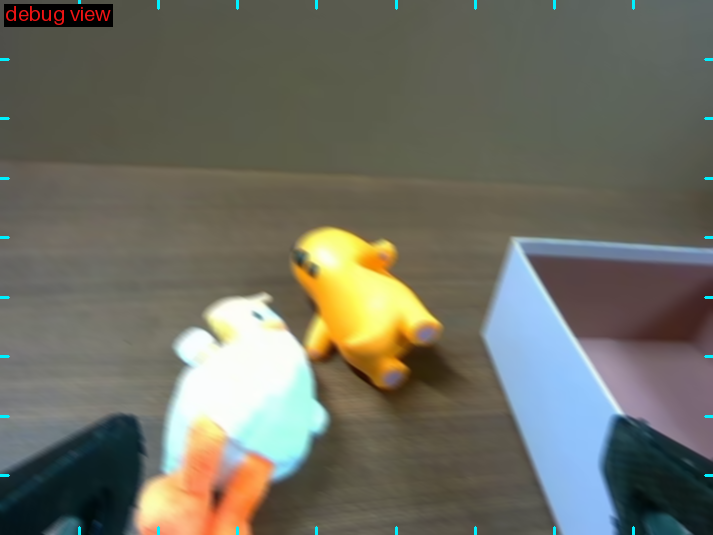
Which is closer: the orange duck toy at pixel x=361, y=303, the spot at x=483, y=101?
orange duck toy at pixel x=361, y=303
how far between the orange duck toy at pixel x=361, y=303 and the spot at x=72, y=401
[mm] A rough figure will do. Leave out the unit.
187
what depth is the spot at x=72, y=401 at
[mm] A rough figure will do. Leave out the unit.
299
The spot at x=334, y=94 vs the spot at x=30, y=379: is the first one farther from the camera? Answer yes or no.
yes
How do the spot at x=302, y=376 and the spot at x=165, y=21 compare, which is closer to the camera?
spot at x=302, y=376
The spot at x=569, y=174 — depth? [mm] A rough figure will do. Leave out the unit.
662
